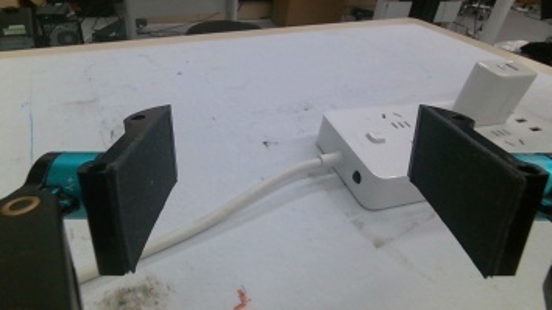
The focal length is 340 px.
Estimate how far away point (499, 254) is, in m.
0.07
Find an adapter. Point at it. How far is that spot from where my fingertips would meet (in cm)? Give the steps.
Where the fingertips would meet: pixel (293, 128), depth ~ 11.2 cm
Adapter: pixel (495, 89), depth ~ 26.8 cm
Forward = object depth - fingertip depth = 26.8 - 11.2 = 15.6 cm
Right of the fingertips ~ 17.5 cm
Down from the fingertips ~ -2.9 cm
Distance = sqrt(forward**2 + right**2 + down**2) = sqrt(15.6**2 + 17.5**2 + (-2.9)**2) = 23.6 cm
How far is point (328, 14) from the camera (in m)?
2.80
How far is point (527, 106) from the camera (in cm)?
40.4
